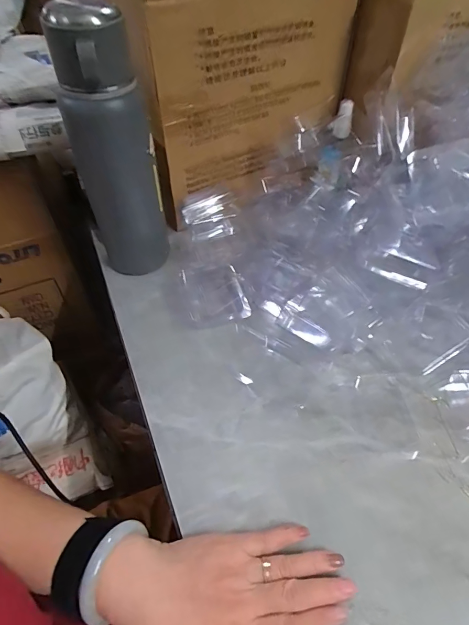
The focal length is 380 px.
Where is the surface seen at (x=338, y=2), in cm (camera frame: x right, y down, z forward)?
(12.7, -37.6, 47.2)

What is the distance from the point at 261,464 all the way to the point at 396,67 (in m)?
0.49

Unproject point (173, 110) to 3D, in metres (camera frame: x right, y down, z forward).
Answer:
(-0.070, -0.232, 0.444)

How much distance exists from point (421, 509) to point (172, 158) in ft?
1.53

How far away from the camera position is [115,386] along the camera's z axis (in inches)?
31.35

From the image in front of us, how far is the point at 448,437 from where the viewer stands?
369 millimetres

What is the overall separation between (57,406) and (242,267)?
0.38m

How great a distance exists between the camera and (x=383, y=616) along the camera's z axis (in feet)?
0.92

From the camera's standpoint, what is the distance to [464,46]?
0.49m

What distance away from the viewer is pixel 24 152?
0.42 meters

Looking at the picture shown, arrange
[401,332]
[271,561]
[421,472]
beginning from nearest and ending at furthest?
1. [271,561]
2. [421,472]
3. [401,332]

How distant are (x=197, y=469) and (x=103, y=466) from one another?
0.36 meters

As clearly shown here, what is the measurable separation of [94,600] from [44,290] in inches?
20.18

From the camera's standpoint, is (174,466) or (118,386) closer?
(174,466)

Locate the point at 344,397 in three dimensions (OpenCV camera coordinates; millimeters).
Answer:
(114, 89, 397)

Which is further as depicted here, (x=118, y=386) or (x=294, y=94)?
(x=118, y=386)

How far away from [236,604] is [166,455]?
134 mm

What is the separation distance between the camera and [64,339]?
73.9 cm

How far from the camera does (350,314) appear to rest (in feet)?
1.48

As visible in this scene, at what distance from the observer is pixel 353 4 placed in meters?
0.48

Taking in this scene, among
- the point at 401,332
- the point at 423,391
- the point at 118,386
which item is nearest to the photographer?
the point at 423,391

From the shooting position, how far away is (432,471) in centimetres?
35.0

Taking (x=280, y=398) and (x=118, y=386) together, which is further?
(x=118, y=386)
